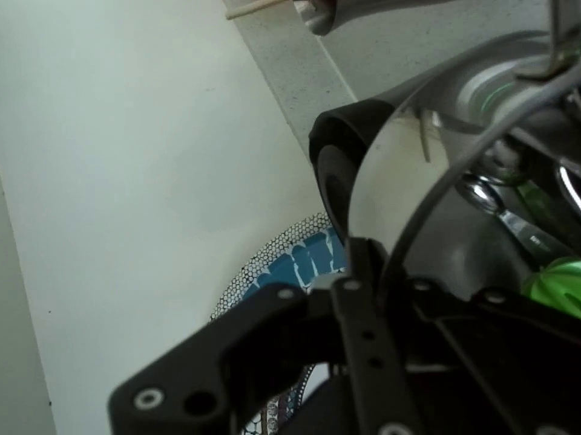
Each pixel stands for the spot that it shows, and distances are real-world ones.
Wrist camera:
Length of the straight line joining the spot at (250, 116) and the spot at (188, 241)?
21.0 centimeters
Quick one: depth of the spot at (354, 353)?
9.1 centimeters, roughly.
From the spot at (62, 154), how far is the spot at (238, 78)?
approx 28.0 centimeters
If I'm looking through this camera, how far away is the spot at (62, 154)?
That's 62.5 centimeters.
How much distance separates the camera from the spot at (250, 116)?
I'd estimate 65.4 centimeters.
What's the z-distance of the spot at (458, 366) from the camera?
The depth is 9.3 centimeters.
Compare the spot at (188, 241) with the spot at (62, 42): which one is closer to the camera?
The nearer one is the spot at (188, 241).
